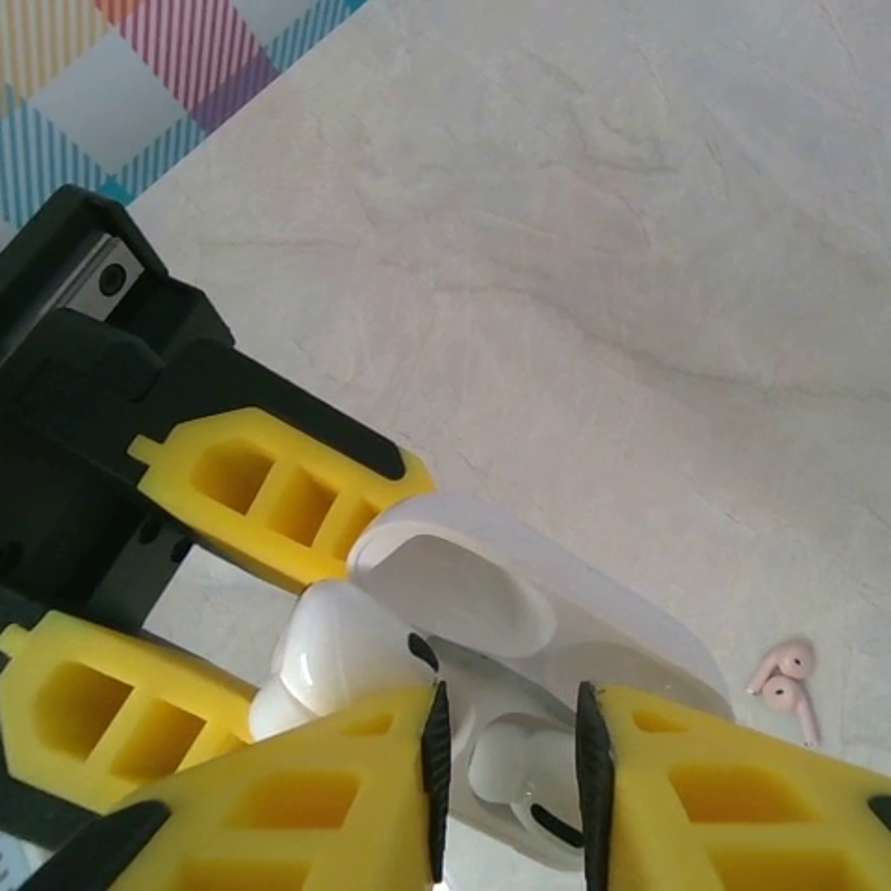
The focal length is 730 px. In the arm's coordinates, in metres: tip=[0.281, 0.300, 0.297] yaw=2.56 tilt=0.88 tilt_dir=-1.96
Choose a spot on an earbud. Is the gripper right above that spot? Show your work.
Earbud: pixel (518, 769)
Going straight down, the gripper lands at: (529, 725)
Offset right in the image ≈ -0.002 m
Offset up in the image ≈ -0.006 m
Image right, in the arm's axes = (cos(yaw), sin(yaw)) = (cos(2.56), sin(2.56)) = (-0.836, 0.549)
Image up, in the arm's axes = (-sin(yaw), cos(yaw)) = (-0.549, -0.836)
Move = offset right * image right + offset up * image up = -0.002 * (-0.836, 0.549) + (-0.006) * (-0.549, -0.836) = (0.005, 0.004) m
Target = tip + move = (0.281, 0.300) + (0.005, 0.004) = (0.286, 0.304) m
Distance to move = sqrt(0.005^2 + 0.004^2) = 0.006 m
Lined up (within 0.02 m)? 0.006 < 0.02, so yes
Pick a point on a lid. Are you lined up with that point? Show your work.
Lid: pixel (522, 622)
Going straight down, the gripper lands at: (529, 725)
Offset right in the image ≈ 0.002 m
Offset up in the image ≈ 0.012 m
Image right, in the arm's axes = (cos(yaw), sin(yaw)) = (cos(2.56), sin(2.56)) = (-0.836, 0.549)
Image up, in the arm's axes = (-sin(yaw), cos(yaw)) = (-0.549, -0.836)
Move = offset right * image right + offset up * image up = 0.002 * (-0.836, 0.549) + 0.012 * (-0.549, -0.836) = (-0.008, -0.009) m
Target = tip + move = (0.281, 0.300) + (-0.008, -0.009) = (0.273, 0.291) m
Distance to move = sqrt((-0.008)^2 + (-0.009)^2) = 0.012 m
Lined up (within 0.02 m)? 0.012 < 0.02, so yes
